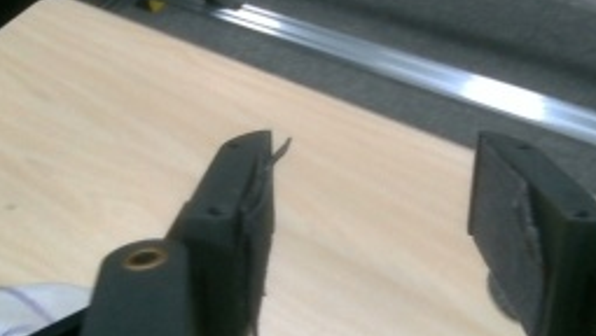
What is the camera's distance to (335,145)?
0.400m

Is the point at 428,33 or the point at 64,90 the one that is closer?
the point at 64,90

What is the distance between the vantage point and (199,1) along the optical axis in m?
1.497

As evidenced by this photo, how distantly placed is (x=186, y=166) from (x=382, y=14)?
3.663ft

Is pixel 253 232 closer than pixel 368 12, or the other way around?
pixel 253 232

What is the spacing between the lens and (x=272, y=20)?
1.407 meters

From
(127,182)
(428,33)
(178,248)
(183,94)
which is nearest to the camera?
(178,248)

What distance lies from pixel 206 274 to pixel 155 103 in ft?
1.314

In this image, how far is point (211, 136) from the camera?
0.421 metres

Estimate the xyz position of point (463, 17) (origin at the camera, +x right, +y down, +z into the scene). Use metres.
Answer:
(0.455, -0.413, 1.345)

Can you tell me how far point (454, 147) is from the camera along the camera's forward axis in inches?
15.16

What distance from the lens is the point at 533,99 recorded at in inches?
45.33

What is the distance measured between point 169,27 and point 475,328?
133.9 centimetres

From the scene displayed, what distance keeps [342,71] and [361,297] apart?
40.19 inches

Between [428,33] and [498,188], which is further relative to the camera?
[428,33]

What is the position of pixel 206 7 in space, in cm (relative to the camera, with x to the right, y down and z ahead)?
(-26.6, -47.2, 148.3)

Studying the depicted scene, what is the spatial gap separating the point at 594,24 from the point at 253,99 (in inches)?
47.88

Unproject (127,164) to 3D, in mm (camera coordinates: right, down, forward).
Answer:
(-136, -3, 415)

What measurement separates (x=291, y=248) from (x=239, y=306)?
0.288 metres

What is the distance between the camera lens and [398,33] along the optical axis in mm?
1337

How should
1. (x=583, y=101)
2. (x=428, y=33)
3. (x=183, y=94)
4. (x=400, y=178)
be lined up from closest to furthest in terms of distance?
(x=400, y=178) < (x=183, y=94) < (x=583, y=101) < (x=428, y=33)

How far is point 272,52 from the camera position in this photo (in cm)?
136.6

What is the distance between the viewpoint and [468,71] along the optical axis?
1241 millimetres
